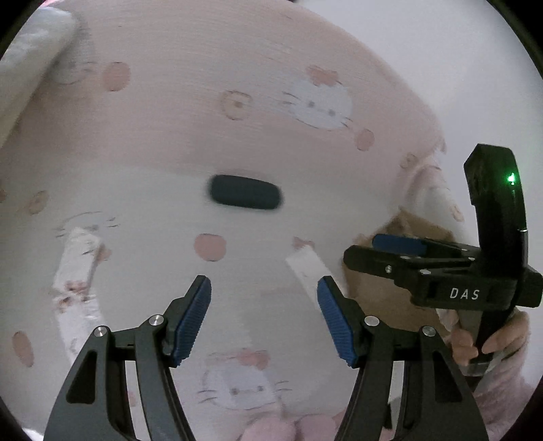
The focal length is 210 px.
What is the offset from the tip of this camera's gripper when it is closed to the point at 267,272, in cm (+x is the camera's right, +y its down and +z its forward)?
(-0.1, 5.7, 25.1)

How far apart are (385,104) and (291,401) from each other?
676 mm

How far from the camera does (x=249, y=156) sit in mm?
435

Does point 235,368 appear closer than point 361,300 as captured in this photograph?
Yes

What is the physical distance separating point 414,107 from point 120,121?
0.746m

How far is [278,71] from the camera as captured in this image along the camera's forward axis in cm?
33.2

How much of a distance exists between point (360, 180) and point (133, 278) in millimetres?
589

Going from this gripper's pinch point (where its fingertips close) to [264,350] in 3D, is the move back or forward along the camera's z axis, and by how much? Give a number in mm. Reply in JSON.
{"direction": "forward", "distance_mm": 166}

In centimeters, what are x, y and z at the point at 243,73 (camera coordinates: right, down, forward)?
(-4.8, -28.5, 32.3)

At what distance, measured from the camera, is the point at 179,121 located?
1.166 feet

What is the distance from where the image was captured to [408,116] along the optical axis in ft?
1.439

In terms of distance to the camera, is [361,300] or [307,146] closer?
[361,300]

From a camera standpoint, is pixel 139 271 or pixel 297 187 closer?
pixel 139 271

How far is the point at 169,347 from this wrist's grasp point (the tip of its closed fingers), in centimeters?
7.9

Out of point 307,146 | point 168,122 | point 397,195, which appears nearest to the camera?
point 168,122

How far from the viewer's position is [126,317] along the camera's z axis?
0.240 metres

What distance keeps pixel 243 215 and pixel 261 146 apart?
0.502 feet

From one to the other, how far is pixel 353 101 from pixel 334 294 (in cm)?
46.8

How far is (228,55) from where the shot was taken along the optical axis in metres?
0.294

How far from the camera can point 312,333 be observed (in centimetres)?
34.3

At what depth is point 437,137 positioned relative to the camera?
49.3cm

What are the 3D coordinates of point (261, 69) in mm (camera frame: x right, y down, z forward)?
(-13, -295, 324)

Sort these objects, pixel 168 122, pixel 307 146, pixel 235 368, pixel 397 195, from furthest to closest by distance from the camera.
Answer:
pixel 397 195 > pixel 307 146 > pixel 168 122 > pixel 235 368

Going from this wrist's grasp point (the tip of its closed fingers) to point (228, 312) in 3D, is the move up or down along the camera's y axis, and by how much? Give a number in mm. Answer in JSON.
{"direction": "down", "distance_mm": 111}

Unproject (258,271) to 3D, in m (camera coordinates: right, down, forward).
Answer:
(-0.018, 0.088, 0.375)

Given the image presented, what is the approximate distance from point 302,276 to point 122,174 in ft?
1.424

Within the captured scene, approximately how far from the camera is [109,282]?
25.3cm
